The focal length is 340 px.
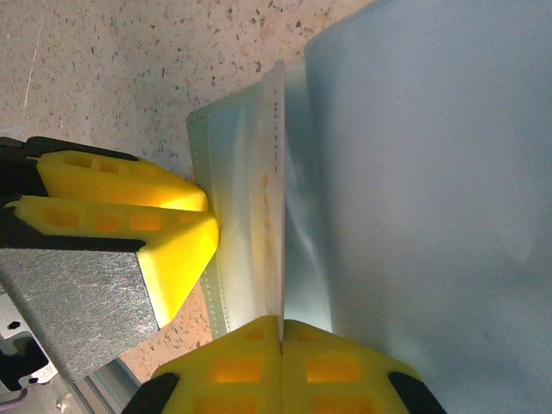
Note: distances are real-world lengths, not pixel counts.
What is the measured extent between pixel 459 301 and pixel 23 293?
11.4cm

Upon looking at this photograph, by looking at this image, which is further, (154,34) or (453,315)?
(154,34)

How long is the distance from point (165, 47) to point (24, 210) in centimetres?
9.7

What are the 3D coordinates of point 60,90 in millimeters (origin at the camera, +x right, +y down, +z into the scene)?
(-149, -82, 230)

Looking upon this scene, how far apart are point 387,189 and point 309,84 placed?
0.136 feet

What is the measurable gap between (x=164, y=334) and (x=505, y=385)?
161 millimetres

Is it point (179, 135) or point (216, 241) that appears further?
point (179, 135)

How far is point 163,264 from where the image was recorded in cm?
10.4

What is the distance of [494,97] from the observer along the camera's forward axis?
0.076m

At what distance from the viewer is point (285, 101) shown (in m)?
0.112

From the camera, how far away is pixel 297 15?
10.7 centimetres

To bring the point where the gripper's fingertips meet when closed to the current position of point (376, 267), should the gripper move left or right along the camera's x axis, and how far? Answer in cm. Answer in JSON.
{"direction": "right", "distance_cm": 2.8}

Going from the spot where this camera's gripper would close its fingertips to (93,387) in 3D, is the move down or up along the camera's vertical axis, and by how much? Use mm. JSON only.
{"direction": "down", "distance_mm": 109}

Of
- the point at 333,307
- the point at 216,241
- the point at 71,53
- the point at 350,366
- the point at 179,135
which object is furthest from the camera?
the point at 71,53

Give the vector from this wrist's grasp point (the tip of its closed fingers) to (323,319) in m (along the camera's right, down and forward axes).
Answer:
(0.015, 0.003, 0.022)

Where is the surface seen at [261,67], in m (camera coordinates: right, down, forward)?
(-0.005, -0.050, 0.119)

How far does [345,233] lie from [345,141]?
0.028 m

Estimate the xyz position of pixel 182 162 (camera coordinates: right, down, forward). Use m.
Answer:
(-0.043, -0.022, 0.155)

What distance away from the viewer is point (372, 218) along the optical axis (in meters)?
0.098

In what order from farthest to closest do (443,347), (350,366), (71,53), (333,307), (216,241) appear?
(71,53), (216,241), (333,307), (443,347), (350,366)

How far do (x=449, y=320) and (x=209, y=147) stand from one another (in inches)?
4.17

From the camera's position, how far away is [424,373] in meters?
0.095

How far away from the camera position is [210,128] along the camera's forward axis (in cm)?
13.8

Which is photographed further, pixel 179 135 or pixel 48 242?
pixel 179 135

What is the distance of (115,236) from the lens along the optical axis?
9.8cm

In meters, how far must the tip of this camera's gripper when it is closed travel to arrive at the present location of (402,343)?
0.036

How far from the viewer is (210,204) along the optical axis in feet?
0.471
